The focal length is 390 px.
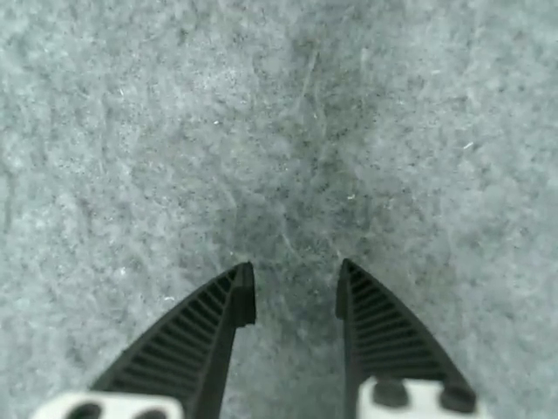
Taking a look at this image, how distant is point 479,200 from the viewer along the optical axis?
14.3 centimetres

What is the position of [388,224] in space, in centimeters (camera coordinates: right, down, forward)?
(4.0, 0.5, 14.3)

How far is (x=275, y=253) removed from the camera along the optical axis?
5.64 inches

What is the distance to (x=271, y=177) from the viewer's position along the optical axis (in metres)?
0.15

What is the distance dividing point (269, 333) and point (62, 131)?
0.357 ft

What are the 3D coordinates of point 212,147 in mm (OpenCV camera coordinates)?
(-25, -24, 148)

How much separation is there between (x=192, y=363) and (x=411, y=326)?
0.05 m

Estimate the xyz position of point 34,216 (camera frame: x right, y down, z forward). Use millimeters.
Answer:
(-91, 2, 148)

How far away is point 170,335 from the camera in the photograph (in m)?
0.10

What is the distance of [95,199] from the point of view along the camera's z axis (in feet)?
0.48

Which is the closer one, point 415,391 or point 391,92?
point 415,391

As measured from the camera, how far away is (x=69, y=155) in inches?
5.89

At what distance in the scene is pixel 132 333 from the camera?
143mm

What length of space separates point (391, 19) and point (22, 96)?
14.5 centimetres

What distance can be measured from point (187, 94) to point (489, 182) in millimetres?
116

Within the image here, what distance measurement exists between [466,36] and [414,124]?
0.04 meters

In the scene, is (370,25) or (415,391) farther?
(370,25)

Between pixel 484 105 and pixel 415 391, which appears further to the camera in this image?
pixel 484 105

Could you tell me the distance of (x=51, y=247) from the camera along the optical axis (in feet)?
0.48

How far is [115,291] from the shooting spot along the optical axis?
0.473 ft

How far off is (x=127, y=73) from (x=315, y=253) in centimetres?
9.9
